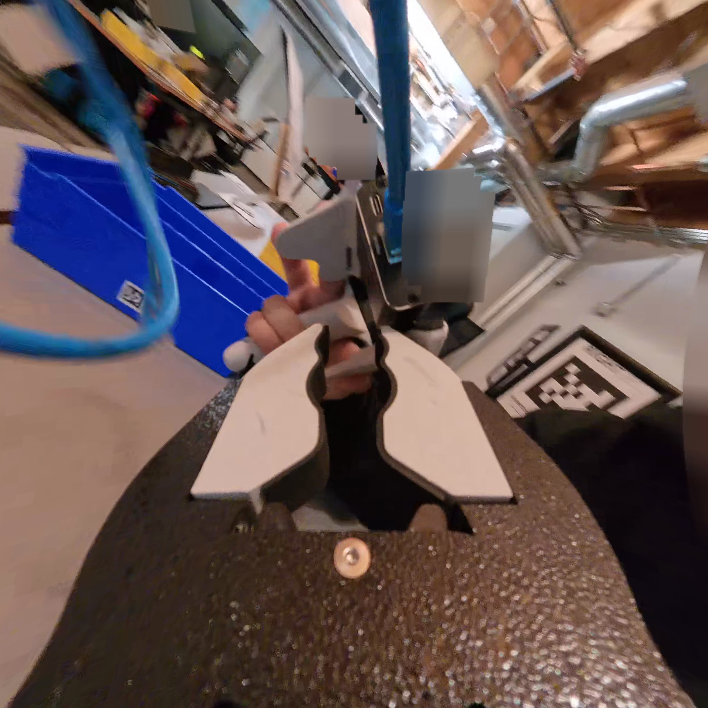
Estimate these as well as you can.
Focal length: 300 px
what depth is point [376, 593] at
The z-distance from the camera to point [376, 593] is 45mm.
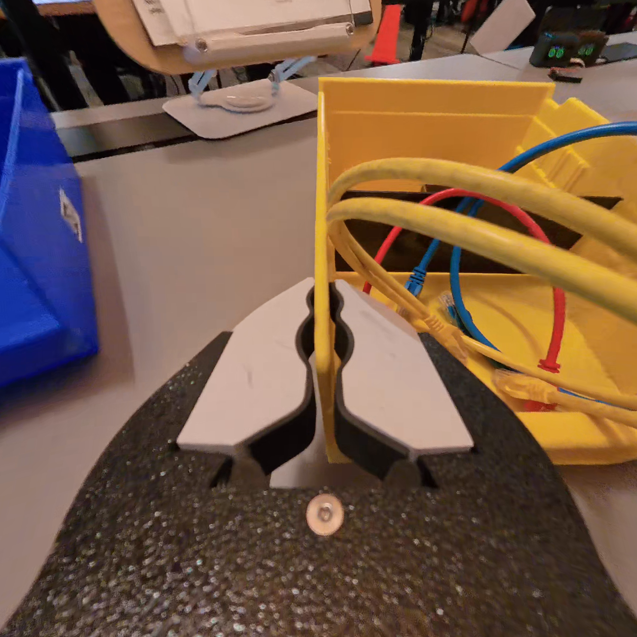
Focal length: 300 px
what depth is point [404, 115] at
The z-distance from the camera to point [404, 115] is 273mm.
